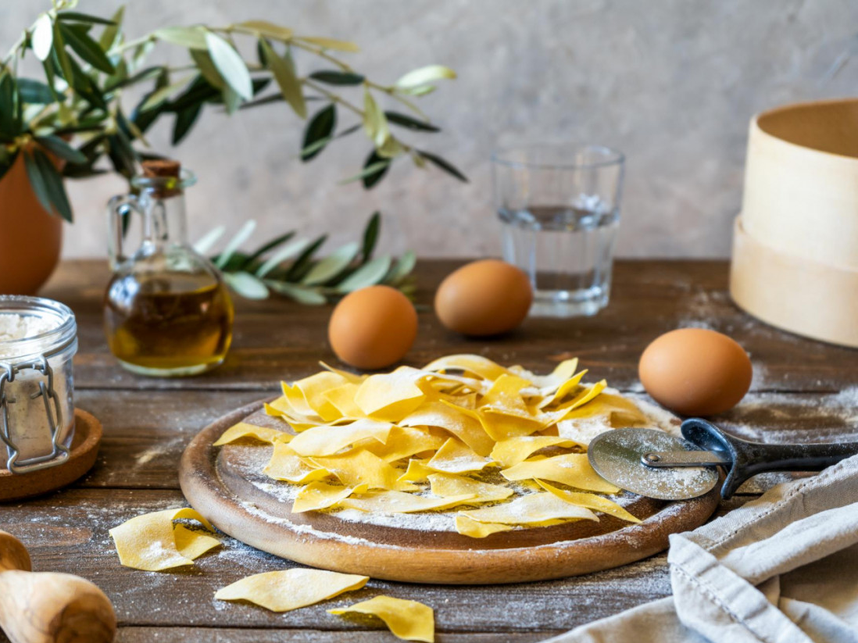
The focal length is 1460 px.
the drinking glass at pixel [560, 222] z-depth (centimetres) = 94.1
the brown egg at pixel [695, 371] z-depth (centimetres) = 76.7
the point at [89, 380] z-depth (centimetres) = 84.8
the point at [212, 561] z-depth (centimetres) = 65.0
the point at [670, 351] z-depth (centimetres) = 77.9
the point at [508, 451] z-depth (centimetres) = 70.4
